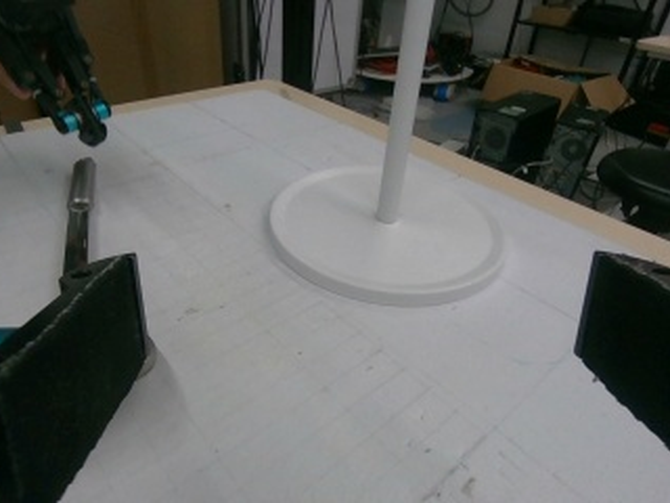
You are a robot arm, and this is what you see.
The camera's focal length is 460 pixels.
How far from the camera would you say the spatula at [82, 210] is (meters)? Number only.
0.386
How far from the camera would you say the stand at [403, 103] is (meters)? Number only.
0.346
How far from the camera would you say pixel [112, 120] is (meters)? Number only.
0.596
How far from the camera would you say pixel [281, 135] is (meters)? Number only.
0.584
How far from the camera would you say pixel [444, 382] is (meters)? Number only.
0.275
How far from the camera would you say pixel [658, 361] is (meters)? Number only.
0.075
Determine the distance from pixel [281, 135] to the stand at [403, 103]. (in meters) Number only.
0.270
